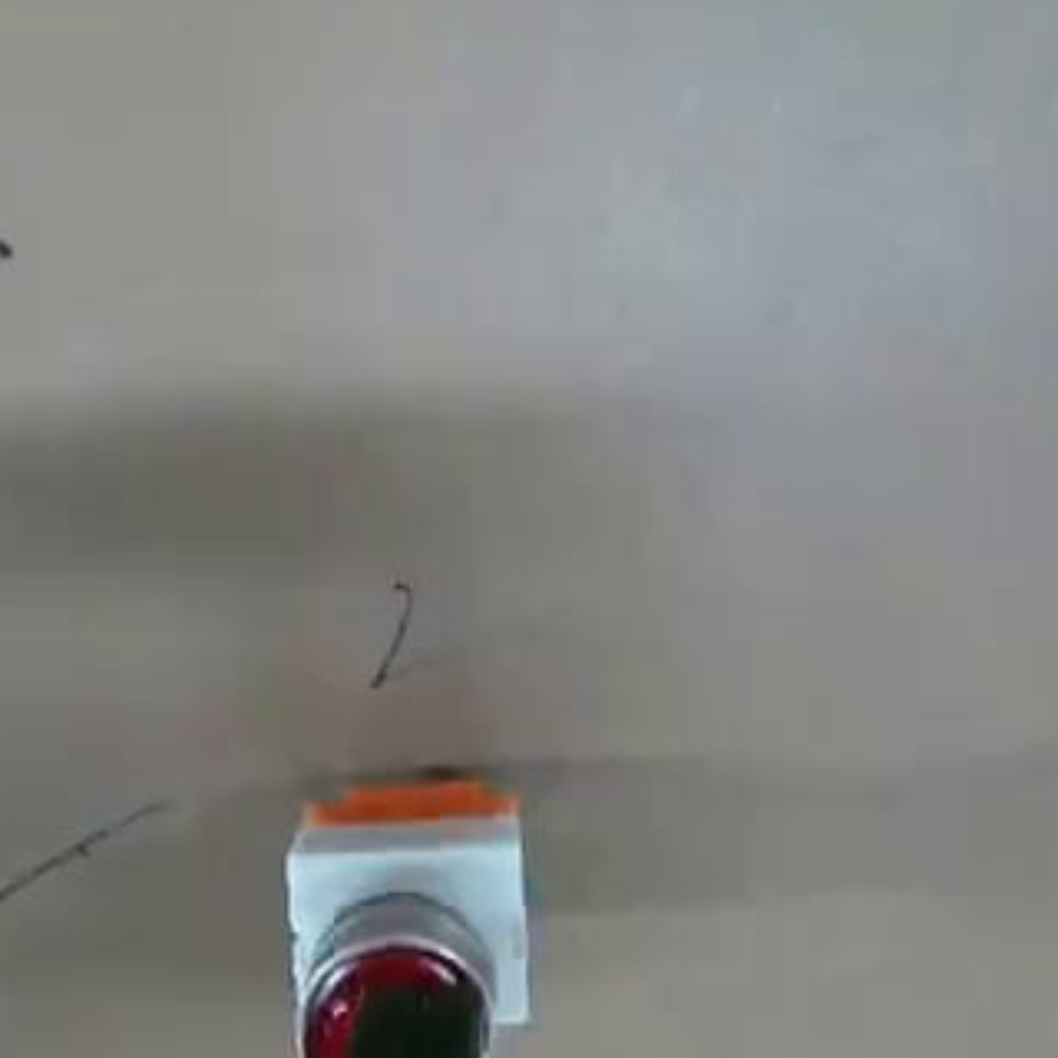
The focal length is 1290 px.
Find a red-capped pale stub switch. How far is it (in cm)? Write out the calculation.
Position in the image: (408, 867)
Edge pixels: (295, 946), (525, 927)
Size in pixels = √((525 - 295)² + (946 - 927)²) = 231 px
True size ≈ 3.6 cm
Distance = focal length × true size / size in pixels = 1290 × 3.6 / 231 = 20.1 cm
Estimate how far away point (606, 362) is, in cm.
22.9
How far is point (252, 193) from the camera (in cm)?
22.3
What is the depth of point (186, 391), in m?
0.230
